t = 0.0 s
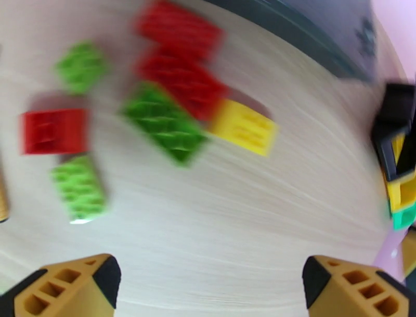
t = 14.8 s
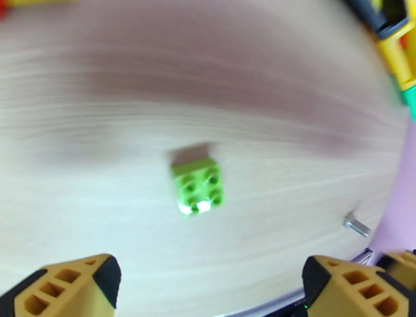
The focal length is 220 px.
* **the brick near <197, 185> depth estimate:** 0.142 metres.
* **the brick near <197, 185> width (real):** 0.032 metres.
